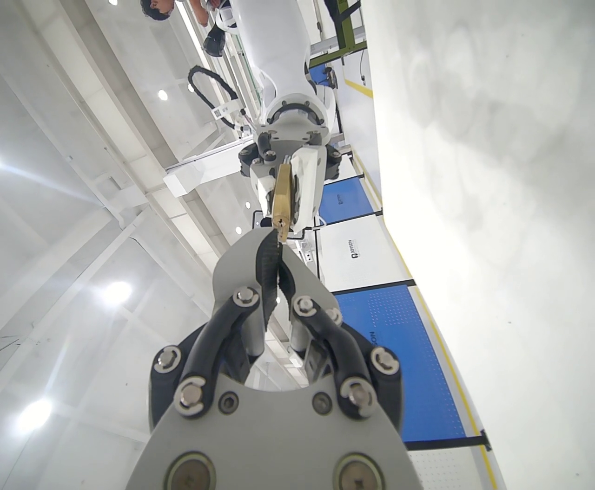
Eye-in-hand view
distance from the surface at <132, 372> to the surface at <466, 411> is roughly 11 feet
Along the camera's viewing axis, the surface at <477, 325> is 1 foot out.
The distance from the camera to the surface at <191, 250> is 13 feet.
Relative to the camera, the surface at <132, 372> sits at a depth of 8 feet.
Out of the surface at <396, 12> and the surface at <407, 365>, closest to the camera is the surface at <396, 12>.
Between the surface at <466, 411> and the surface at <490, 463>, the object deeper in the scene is the surface at <466, 411>.
